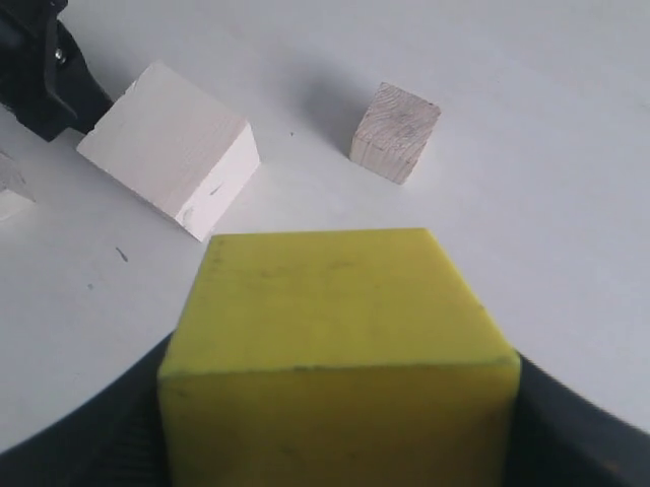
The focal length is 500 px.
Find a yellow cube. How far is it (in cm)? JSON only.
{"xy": [337, 359], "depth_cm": 7.9}
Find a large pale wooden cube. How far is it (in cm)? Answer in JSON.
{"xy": [168, 141], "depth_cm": 32.4}
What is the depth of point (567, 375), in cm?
37.7
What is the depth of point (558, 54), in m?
0.440
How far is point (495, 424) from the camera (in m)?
0.083
